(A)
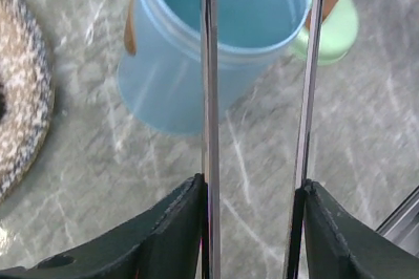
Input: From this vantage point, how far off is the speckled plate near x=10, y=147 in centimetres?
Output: 29.8
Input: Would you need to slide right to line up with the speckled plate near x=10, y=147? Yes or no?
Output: no
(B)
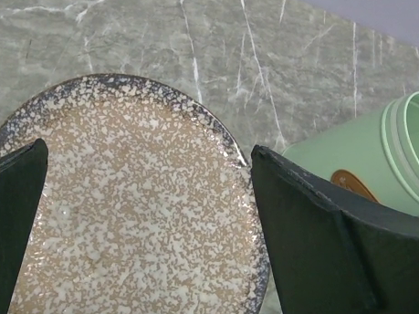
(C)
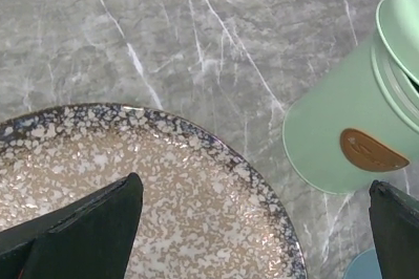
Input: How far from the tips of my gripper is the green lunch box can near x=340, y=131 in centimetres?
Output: 17.8
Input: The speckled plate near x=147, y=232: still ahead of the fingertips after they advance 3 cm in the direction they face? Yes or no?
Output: yes
